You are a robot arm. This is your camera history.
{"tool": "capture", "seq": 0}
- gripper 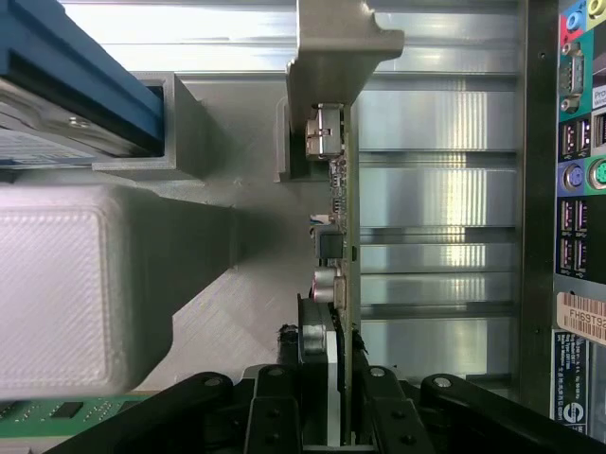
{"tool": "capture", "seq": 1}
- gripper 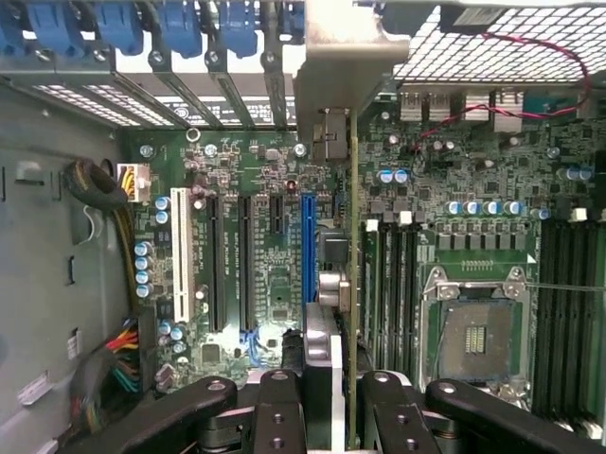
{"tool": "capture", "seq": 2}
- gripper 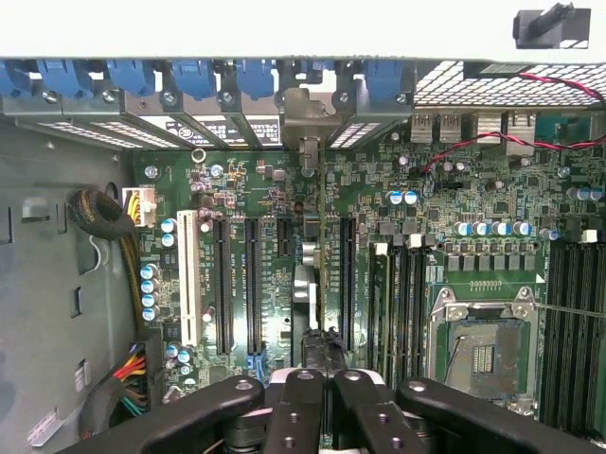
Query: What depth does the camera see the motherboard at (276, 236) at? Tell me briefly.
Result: Depth: 24.4 centimeters.
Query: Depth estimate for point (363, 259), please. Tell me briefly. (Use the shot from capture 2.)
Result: Roughly 24.7 centimeters from the viewpoint.
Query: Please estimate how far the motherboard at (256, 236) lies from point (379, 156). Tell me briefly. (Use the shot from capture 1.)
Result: Close to 9.7 centimeters.
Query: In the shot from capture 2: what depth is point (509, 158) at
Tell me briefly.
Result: Depth: 24.4 centimeters.
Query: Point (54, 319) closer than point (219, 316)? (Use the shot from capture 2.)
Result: yes
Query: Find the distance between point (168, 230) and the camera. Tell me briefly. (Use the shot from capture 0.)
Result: 6.6 centimeters, roughly.
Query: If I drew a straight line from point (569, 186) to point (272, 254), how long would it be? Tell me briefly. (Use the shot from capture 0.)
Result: About 14.4 centimeters.
